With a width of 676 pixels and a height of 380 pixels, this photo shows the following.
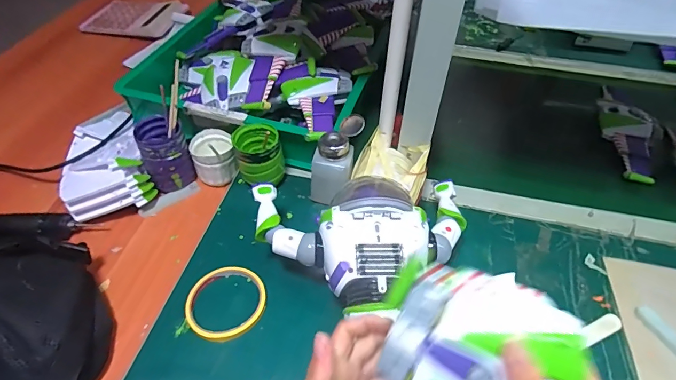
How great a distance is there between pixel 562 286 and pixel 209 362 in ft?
1.404

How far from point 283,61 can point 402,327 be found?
0.486 meters

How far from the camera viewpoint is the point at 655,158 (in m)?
0.657

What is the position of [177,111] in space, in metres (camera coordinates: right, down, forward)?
(-0.221, -0.108, 0.549)

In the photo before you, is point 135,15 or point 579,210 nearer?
point 579,210

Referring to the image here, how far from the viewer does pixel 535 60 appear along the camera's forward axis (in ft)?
2.801

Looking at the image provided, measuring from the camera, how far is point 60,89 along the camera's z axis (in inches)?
29.76

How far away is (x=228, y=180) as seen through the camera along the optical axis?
1.973 ft

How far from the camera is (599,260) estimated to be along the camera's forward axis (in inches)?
20.82

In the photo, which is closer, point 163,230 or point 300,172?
point 163,230

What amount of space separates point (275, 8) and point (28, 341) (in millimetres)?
601

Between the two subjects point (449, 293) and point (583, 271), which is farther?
point (583, 271)

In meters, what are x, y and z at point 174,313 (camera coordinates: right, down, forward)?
(-0.186, 0.140, 0.454)

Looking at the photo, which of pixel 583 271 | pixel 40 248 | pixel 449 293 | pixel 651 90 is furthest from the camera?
pixel 651 90

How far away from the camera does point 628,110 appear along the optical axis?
69.6cm

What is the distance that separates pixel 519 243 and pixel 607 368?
0.557 ft

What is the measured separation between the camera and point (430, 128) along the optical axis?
0.500 meters

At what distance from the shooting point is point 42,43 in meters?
0.839

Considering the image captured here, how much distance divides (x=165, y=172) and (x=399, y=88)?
1.096 ft

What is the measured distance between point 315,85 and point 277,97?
0.069 metres

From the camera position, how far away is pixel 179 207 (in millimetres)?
574

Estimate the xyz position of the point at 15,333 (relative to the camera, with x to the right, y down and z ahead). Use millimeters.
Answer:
(-313, 139, 387)

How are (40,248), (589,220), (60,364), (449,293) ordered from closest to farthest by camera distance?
1. (449,293)
2. (60,364)
3. (40,248)
4. (589,220)
